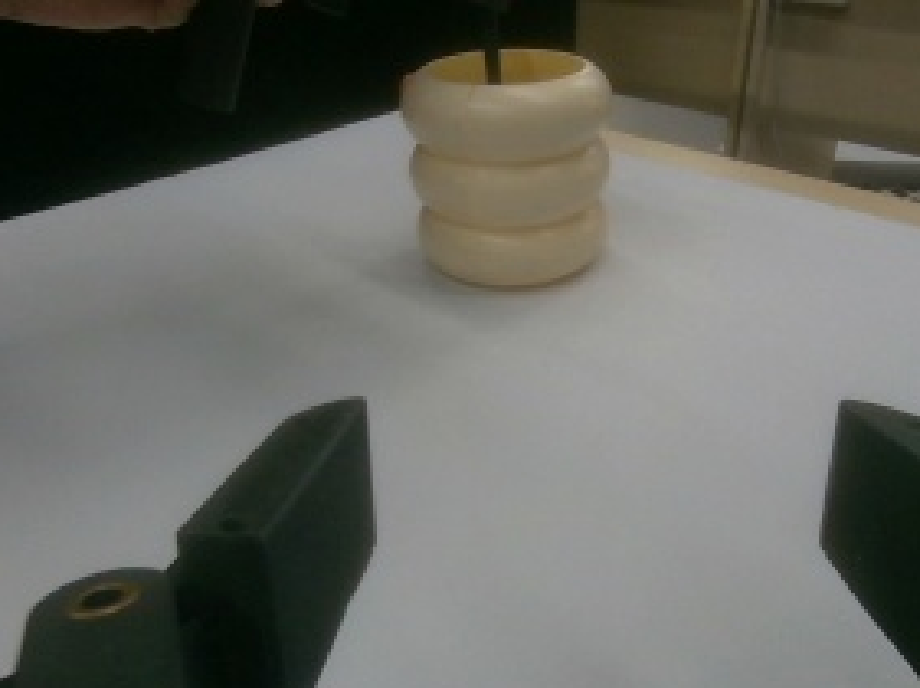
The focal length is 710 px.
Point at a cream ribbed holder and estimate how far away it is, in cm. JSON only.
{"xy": [512, 162], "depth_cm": 32.4}
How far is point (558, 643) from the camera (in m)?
0.201
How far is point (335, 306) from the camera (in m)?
0.355
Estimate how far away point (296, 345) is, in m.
0.328
